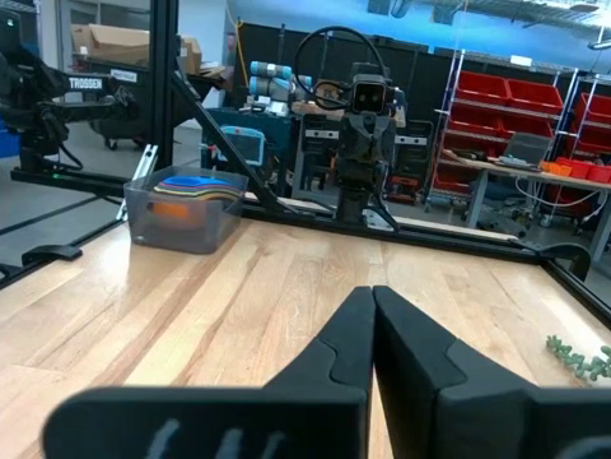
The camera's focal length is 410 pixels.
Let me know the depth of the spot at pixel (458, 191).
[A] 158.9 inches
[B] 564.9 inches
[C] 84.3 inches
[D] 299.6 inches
A
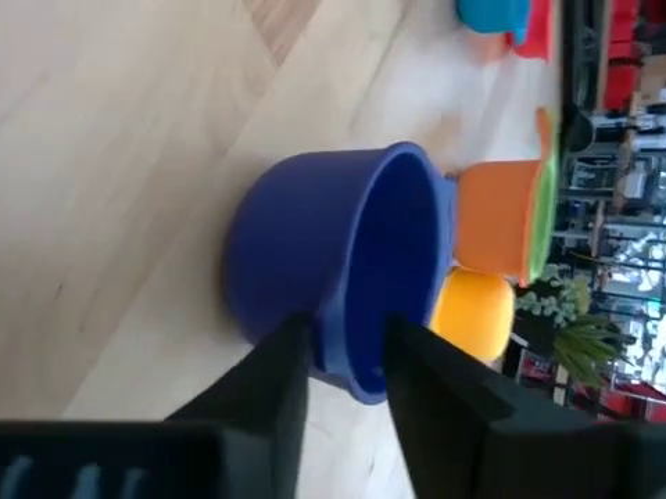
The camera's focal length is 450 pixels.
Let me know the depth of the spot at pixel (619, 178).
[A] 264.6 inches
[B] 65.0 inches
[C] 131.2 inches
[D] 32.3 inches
C
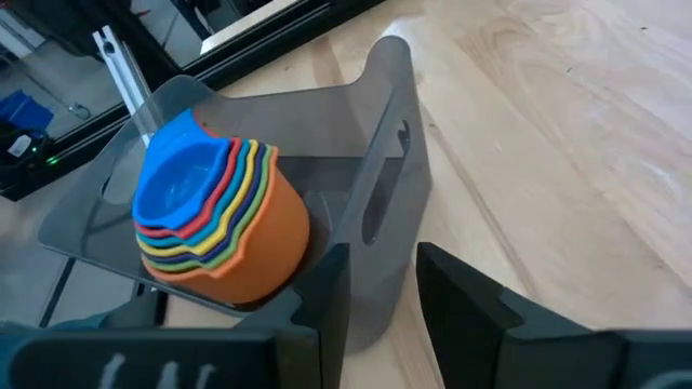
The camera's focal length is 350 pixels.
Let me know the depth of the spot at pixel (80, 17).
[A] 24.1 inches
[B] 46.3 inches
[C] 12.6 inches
C
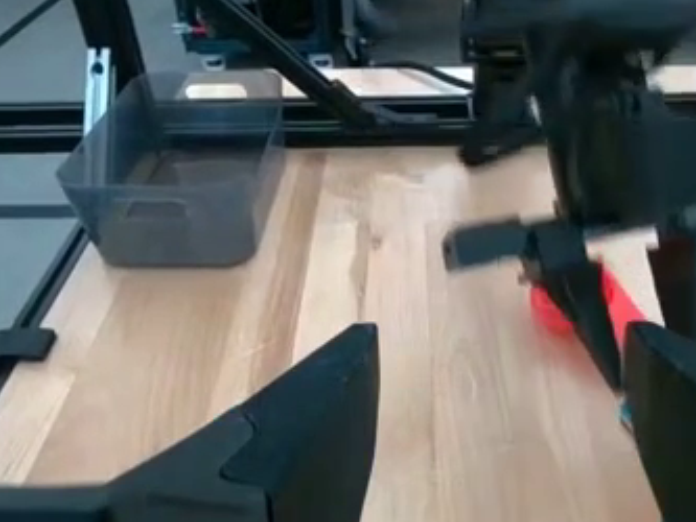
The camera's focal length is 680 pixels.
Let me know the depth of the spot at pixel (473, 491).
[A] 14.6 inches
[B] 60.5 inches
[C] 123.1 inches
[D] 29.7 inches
A
